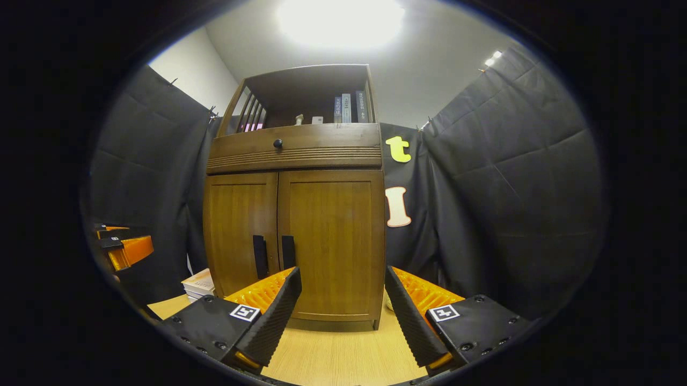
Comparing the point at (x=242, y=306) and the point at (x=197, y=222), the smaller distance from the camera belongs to the point at (x=242, y=306).
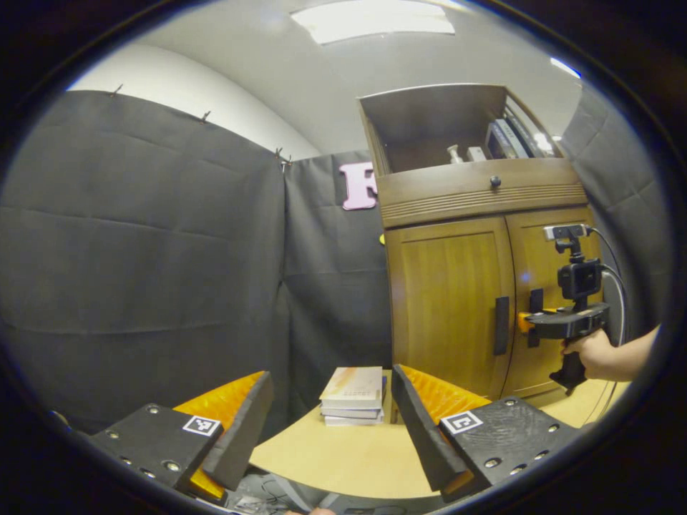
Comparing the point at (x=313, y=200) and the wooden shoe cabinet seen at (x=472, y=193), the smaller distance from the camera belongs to the wooden shoe cabinet seen at (x=472, y=193).
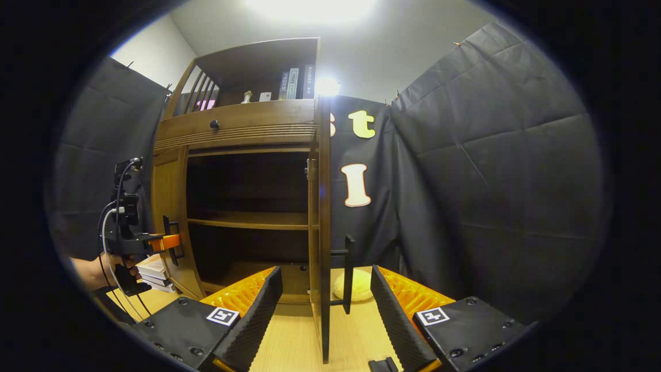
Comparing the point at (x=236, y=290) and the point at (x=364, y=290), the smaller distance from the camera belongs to the point at (x=236, y=290).
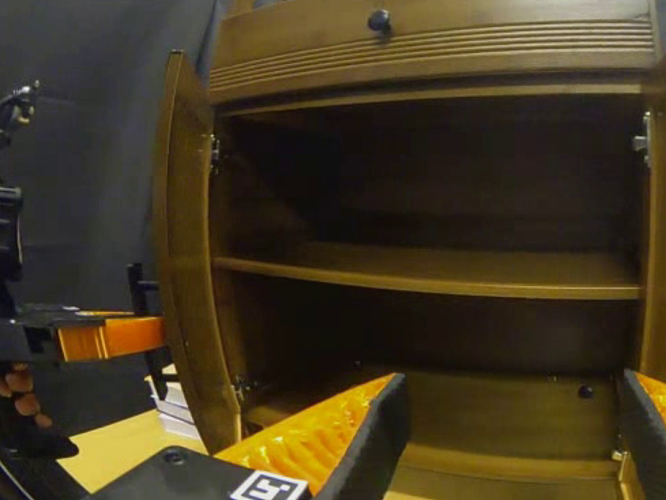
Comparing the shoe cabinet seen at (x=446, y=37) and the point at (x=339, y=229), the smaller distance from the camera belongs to the shoe cabinet seen at (x=446, y=37).
